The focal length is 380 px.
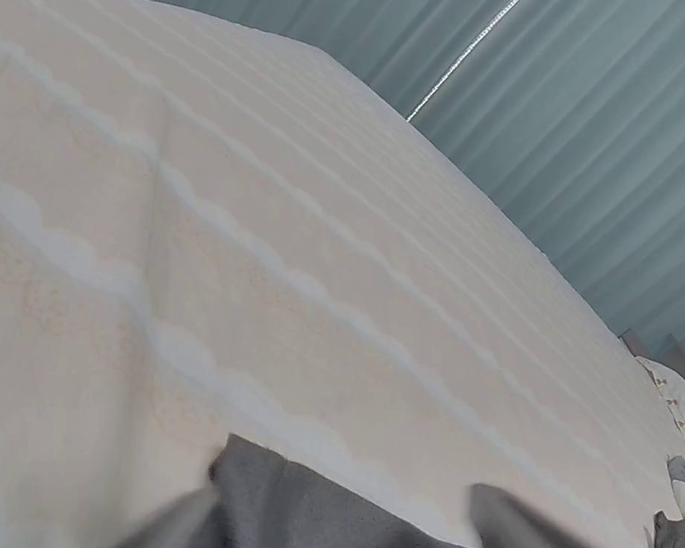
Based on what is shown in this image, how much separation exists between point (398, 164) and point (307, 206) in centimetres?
33.0

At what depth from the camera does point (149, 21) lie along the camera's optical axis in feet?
1.111

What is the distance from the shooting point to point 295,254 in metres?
0.204

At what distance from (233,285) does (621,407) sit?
2.051 feet

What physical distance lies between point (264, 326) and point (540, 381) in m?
0.283

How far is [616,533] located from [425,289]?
25.0 cm

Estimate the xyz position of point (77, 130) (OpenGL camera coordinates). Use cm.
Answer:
(-12.7, 7.1, -15.9)

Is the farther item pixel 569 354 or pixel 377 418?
pixel 569 354

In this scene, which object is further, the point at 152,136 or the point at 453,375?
the point at 453,375

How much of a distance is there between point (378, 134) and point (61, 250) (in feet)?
1.842

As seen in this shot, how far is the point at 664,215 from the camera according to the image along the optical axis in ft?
3.968

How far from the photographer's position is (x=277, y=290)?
17.3 centimetres

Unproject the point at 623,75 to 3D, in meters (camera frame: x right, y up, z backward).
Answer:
(0.948, 0.698, -1.054)

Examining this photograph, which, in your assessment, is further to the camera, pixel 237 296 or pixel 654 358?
pixel 654 358

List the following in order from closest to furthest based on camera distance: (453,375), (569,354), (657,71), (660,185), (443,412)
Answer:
(443,412) < (453,375) < (569,354) < (657,71) < (660,185)

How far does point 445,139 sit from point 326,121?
982 millimetres

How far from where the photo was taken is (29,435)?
2.86 inches

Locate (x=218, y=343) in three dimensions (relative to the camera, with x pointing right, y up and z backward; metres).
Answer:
(-0.044, -0.024, -0.131)

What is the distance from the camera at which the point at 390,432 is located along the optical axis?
0.154 metres

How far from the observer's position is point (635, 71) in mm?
1035

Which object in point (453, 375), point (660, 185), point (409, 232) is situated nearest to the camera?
point (453, 375)

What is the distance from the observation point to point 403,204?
408mm

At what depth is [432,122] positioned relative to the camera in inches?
51.11
